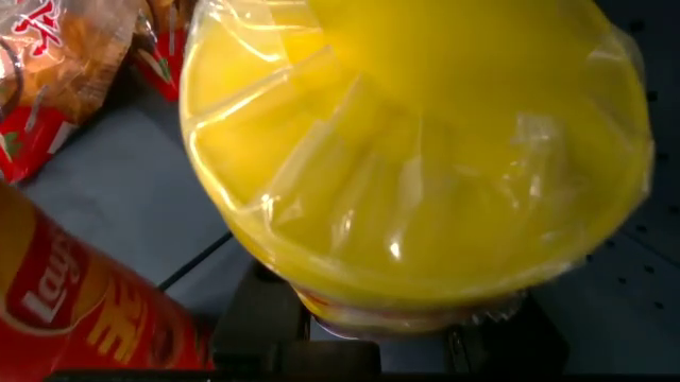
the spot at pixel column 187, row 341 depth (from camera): 168 millimetres
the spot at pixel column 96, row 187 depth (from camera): 291 millimetres
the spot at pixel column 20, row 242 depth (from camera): 92 millimetres
